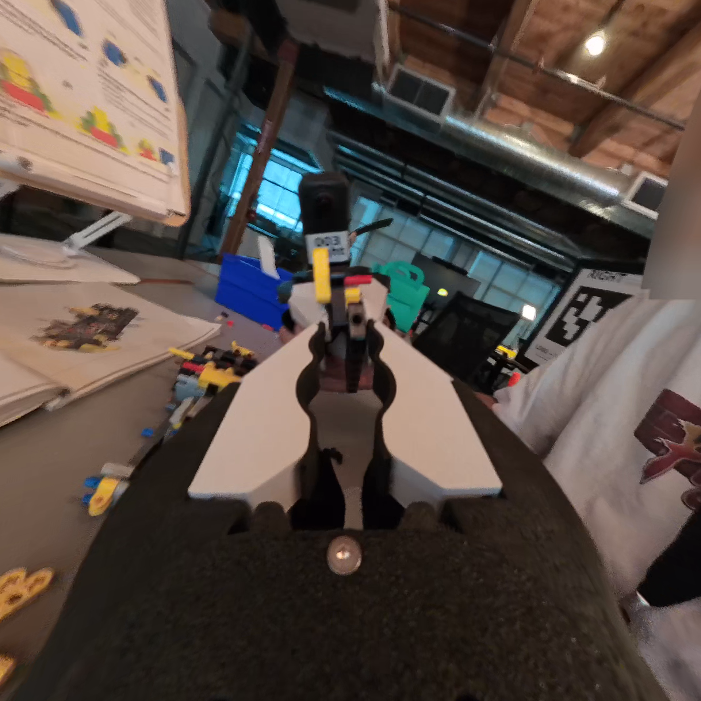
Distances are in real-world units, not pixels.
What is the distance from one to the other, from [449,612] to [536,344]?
2.987 feet

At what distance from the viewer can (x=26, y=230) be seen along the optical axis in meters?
2.29

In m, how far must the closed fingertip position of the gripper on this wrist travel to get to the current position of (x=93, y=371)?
0.26

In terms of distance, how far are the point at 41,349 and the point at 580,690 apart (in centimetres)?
37.7

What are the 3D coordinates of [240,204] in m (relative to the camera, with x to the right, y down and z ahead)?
(-1.603, -2.124, 4.282)

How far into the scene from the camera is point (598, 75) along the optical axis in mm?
2786

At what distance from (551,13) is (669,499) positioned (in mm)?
3953

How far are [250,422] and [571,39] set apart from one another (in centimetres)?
420.9

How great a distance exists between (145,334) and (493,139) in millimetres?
3935

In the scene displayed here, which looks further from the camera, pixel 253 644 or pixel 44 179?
pixel 44 179

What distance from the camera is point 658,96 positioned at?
7.690ft

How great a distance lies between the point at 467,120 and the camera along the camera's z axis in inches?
122.11

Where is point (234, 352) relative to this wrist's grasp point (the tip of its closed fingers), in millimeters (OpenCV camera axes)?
(-149, 17, 223)

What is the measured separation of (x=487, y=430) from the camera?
78mm

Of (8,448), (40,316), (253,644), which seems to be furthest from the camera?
(40,316)

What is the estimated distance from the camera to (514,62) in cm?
303.6

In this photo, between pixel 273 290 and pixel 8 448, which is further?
pixel 273 290

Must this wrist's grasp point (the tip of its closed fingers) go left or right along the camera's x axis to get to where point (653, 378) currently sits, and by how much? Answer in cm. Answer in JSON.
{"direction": "right", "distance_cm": 28.9}

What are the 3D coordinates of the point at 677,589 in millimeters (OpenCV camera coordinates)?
(227, 166, 204)

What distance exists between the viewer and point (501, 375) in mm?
4732

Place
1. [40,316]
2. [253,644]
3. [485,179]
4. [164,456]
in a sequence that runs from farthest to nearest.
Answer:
[485,179]
[40,316]
[164,456]
[253,644]

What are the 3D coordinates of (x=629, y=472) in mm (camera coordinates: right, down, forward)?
(245, 108, 259)

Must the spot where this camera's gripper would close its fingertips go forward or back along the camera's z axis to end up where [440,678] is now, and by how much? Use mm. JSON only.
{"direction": "back", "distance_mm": 115}

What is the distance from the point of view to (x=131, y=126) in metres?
0.43

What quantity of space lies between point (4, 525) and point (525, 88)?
4822 millimetres

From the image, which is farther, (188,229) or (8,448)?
(188,229)

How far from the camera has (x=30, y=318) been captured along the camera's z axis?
295 millimetres
